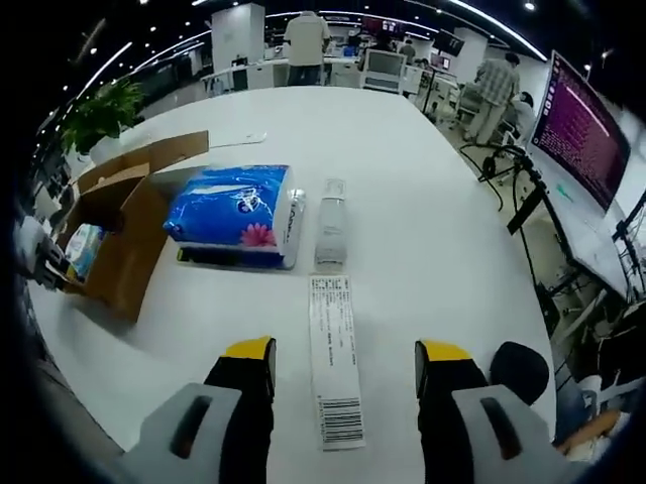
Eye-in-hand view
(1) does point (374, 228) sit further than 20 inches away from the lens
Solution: No
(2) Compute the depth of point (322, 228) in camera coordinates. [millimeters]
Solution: Approx. 213 millimeters
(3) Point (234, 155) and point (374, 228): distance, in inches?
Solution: Approx. 11.8 inches
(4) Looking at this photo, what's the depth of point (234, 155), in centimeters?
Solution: Approx. 34.4 centimeters
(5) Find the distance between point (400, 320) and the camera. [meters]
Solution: Approx. 0.189 meters
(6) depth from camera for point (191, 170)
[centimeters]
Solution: Approx. 31.5 centimeters
